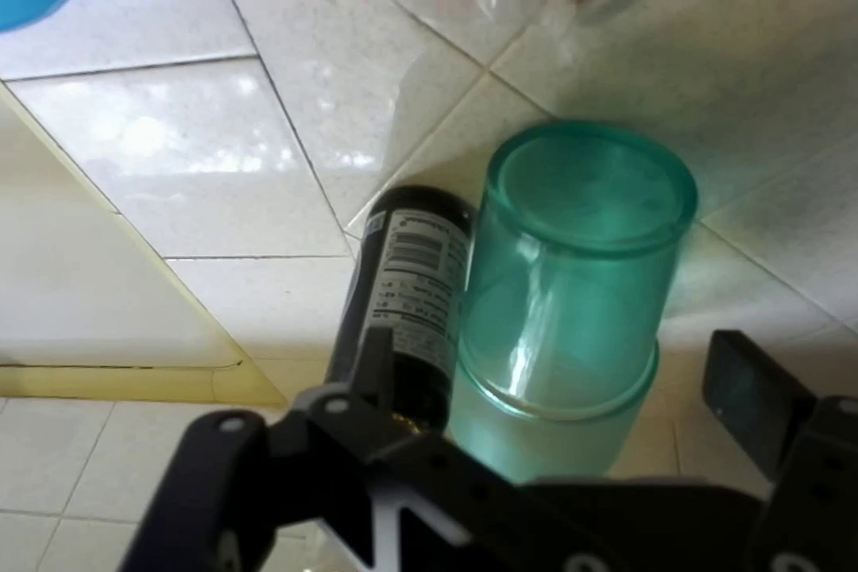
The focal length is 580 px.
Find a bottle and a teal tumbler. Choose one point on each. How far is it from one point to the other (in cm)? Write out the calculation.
Bottle: pixel (417, 294), depth ≈ 20.2 cm
Teal tumbler: pixel (566, 294), depth ≈ 18.8 cm
Offset across the image ≈ 4.8 cm
Depth offset = 20.2 - 18.8 = 1.4 cm
Straight-line distance = sqrt(offset across the image^2 + depth offset^2) = sqrt(4.8^2 + 1.4^2) = 5.0 cm
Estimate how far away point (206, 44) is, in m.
0.195
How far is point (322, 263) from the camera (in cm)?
28.6
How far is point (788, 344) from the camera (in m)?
0.300
